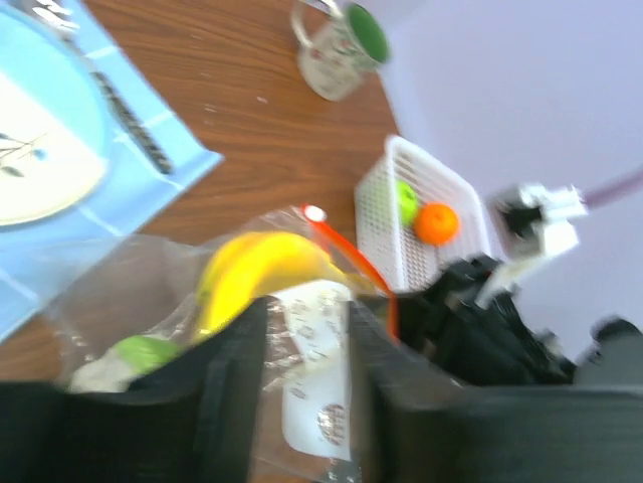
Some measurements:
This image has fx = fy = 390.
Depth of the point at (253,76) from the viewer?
55.2 cm.

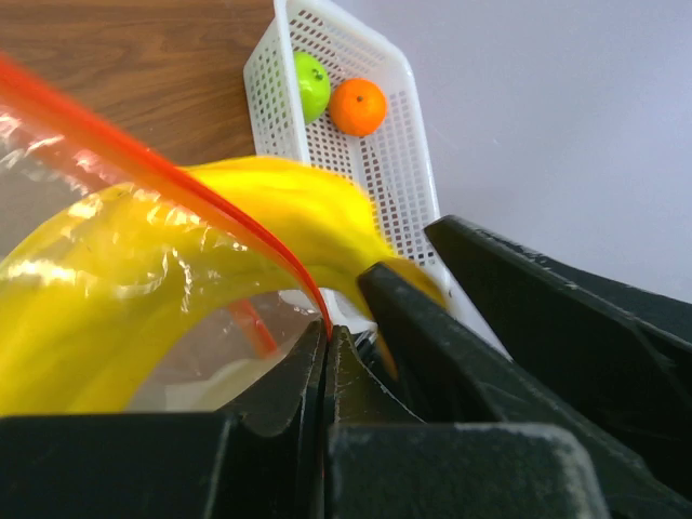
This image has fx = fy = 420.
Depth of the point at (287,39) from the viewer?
38.6 cm.

